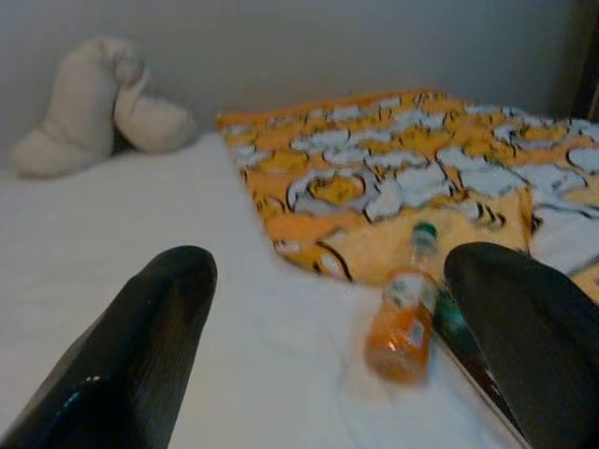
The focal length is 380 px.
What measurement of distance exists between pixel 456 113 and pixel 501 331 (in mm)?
1045

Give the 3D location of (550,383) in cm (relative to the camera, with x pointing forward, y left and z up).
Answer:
(6.5, -4.3, -2.7)

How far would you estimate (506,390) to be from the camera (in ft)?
0.258

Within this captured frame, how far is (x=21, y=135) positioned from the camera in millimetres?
1051

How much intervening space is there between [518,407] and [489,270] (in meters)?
0.028

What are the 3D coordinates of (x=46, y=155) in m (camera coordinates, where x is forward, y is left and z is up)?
(0.904, 0.617, 0.170)

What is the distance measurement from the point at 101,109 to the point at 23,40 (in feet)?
0.901

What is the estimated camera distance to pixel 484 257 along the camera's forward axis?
0.296 feet

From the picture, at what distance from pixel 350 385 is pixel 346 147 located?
0.626m

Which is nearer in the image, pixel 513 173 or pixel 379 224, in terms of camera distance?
pixel 379 224

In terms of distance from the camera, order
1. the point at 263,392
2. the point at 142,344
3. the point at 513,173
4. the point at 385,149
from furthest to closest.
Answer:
the point at 385,149 > the point at 513,173 > the point at 263,392 > the point at 142,344

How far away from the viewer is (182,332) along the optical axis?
8.0cm

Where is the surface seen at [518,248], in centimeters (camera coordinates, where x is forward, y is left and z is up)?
(43.1, -24.6, -2.5)

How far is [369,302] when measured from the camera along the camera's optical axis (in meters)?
0.427

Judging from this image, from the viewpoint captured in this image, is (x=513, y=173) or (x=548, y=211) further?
(x=513, y=173)

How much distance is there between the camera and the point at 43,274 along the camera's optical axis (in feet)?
1.786

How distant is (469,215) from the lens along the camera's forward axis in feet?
1.622

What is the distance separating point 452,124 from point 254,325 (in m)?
0.754

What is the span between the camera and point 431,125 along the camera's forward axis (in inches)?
36.99

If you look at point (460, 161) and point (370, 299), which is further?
point (460, 161)

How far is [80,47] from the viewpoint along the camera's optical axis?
0.897m

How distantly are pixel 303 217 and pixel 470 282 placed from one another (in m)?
0.500

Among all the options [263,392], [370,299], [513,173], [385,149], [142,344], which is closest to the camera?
[142,344]
